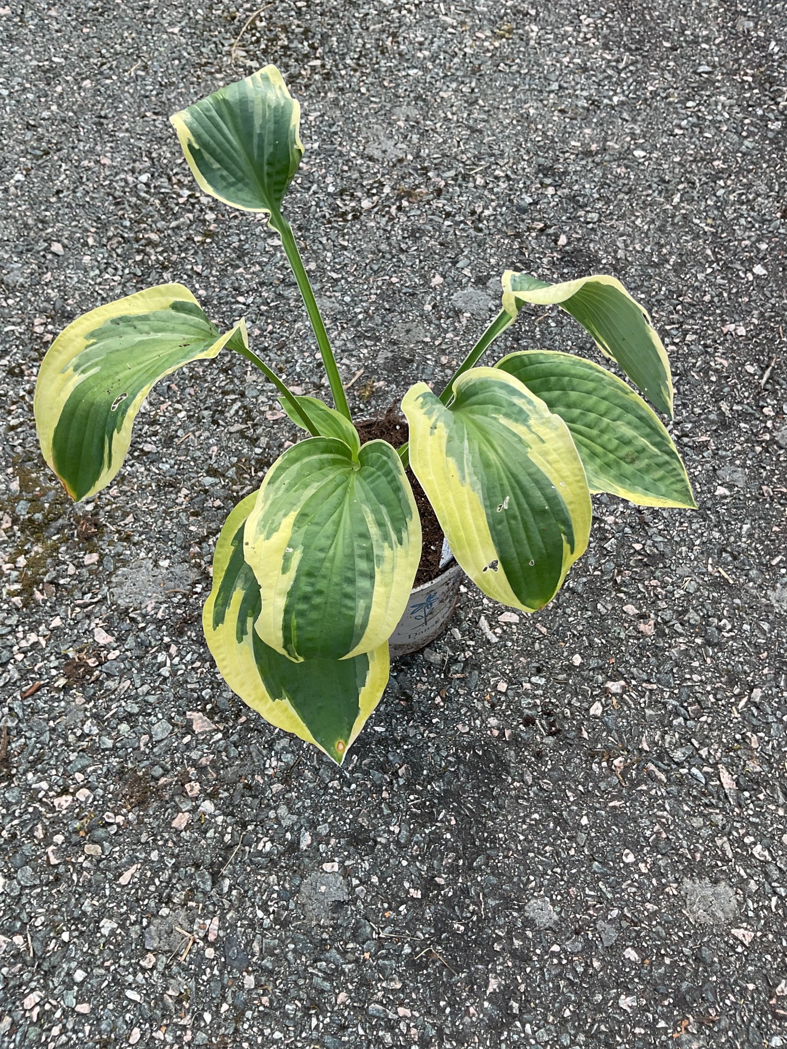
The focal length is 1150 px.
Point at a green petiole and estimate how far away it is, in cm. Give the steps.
Location: (312, 311)
Edge pixels: (278, 214), (349, 419)
Apparent size = √((349 − 278)² + (419 − 214)²) = 217 px
Actual size ≈ 15.6 cm
Depth = focal length × actual size ÷ apparent size = 1150 × 15.6 ÷ 217 = 82.7 cm
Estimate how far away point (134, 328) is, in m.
0.737
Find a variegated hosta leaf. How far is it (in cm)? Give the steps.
Location: (270, 673)
Edge pixels: (213, 555), (352, 742)
Apparent size = √((352 − 213)² + (742 − 555)²) = 233 px
Actual size ≈ 15.5 cm
Depth = focal length × actual size ÷ apparent size = 1150 × 15.5 ÷ 233 = 76.5 cm
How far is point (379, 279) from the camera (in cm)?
118.1
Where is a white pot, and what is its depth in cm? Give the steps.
Location: (427, 608)
Edge pixels: (395, 658), (456, 562)
Apparent size = √((456 − 395)² + (658 − 562)²) = 114 px
Actual size ≈ 8.7 cm
Depth = focal length × actual size ÷ apparent size = 1150 × 8.7 ÷ 114 = 87.8 cm
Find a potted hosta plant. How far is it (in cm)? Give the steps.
Location: (344, 486)
Edge pixels: (50, 349), (690, 502)
Apparent size = √((690 − 50)² + (502 − 349)²) = 658 px
Actual size ≈ 40.7 cm
Depth = focal length × actual size ÷ apparent size = 1150 × 40.7 ÷ 658 = 71.1 cm
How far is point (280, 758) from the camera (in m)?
0.905
